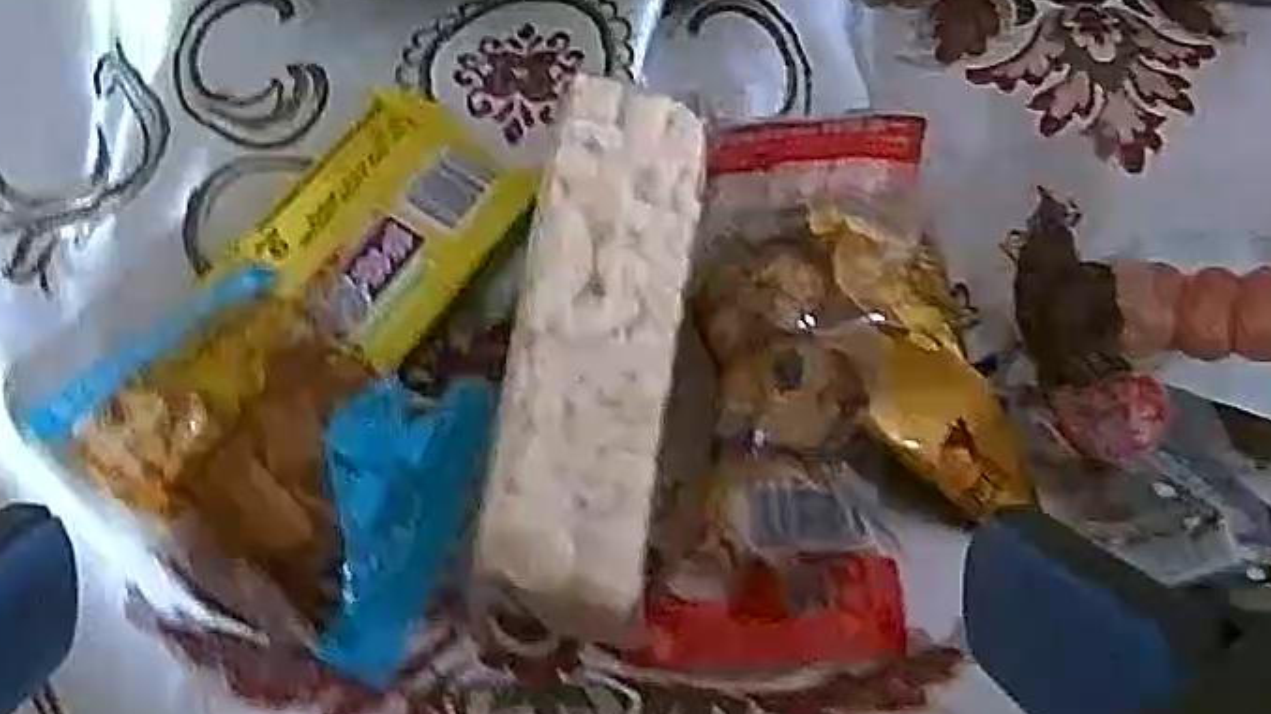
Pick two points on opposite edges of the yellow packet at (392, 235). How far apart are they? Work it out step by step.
Real span ≈ 4.8 cm
Endpoints: (314, 168), (460, 294)
Span in the image = sqrt((460 - 314)^2 + (294 - 168)^2) = 193 px
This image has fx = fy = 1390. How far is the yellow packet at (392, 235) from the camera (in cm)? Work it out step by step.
Distance from the camera = focal length * real span / span in the image = 1390 * 4.8 / 193 = 34.6 cm
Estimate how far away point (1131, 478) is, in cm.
29.7
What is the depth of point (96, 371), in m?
0.28
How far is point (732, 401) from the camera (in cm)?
29.5
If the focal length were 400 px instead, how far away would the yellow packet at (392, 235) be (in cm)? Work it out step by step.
Distance from the camera = focal length * real span / span in the image = 400 * 4.8 / 193 = 9.9 cm
